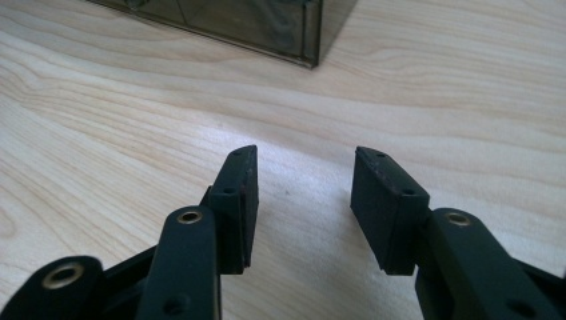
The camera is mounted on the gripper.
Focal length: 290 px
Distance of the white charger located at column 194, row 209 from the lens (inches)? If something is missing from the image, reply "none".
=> none
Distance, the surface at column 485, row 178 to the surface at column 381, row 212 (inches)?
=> 2.7 in
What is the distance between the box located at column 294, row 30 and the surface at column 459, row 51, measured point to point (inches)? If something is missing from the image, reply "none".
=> 3.5 in
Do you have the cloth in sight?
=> no
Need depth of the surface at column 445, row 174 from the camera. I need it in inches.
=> 4.6 in
